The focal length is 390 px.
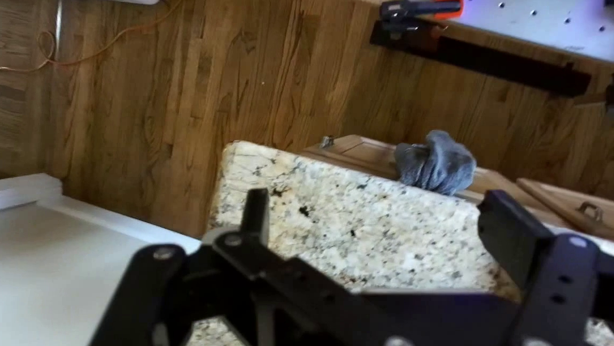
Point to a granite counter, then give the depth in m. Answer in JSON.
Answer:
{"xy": [354, 221], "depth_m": 0.543}

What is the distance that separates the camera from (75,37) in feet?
5.547

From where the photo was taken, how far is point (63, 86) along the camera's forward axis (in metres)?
1.748

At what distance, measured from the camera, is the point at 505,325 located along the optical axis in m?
0.086

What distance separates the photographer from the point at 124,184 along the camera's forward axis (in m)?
1.743

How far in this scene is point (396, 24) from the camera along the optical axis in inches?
22.67

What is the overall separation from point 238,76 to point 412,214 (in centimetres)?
116.5

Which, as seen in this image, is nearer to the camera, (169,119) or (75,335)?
(75,335)

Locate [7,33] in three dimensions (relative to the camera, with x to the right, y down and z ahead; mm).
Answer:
(-1370, -636, 1783)

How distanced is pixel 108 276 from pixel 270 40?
1025 millimetres

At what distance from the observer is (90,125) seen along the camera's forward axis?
1.745 metres

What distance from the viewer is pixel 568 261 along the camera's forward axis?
10.6cm

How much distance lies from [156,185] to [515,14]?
1.535m

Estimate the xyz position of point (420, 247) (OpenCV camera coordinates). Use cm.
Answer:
(15.1, 9.9, 52.3)

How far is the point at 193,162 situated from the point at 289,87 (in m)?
0.520

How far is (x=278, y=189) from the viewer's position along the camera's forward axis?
1.865ft

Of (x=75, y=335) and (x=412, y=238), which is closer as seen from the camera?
(x=412, y=238)

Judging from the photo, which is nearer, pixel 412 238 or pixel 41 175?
pixel 412 238
